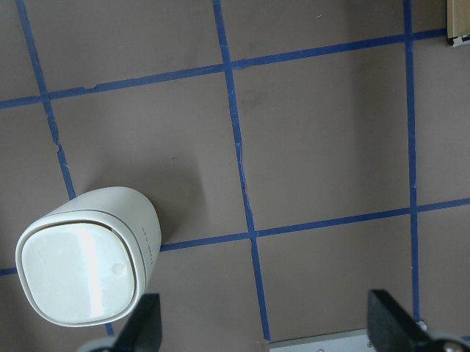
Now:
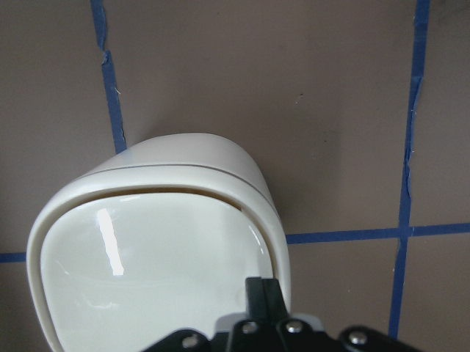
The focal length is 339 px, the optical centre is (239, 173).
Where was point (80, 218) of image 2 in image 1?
[37, 238]
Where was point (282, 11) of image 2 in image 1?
[154, 115]
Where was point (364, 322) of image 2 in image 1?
[241, 295]
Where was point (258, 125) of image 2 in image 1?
[151, 178]
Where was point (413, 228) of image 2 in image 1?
[257, 231]
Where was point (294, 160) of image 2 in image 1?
[176, 197]
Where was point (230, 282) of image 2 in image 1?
[108, 262]
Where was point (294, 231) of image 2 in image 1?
[184, 239]
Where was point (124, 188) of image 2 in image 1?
[55, 223]
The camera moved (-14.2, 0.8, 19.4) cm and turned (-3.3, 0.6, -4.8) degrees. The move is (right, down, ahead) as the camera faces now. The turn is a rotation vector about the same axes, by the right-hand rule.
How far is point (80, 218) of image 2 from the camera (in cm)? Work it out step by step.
Match in image 1: (37, 238)
Lens distortion: small
With the camera's turn undone = (37, 238) rotated by (3.3, -0.6, 4.8) degrees = (30, 201)
Shift in x = 30 - 80 = -50 px
Pixels from centre = 30 - 239 = -209 px
Depth = (focal length * move right - pixels from centre * move ahead) / shift = (339 * (-14.2) - (-209) * 19.4) / (-50) = (-4813.8 - (-4054.6)) / (-50) = -759.2 / (-50) = 15.2 cm
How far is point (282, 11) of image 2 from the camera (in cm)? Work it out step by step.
Match in image 1: (154, 115)
Lens distortion: small
With the camera's turn undone = (154, 115) rotated by (3.3, -0.6, 4.8) degrees = (155, 87)
Shift in x = 155 - 282 = -127 px
Pixels from centre = 155 - 239 = -84 px
Depth = (focal length * move right - pixels from centre * move ahead) / shift = (339 * (-14.2) - (-84) * 19.4) / (-127) = (-4813.8 - (-1629.6)) / (-127) = -3184.2 / (-127) = 25.1 cm
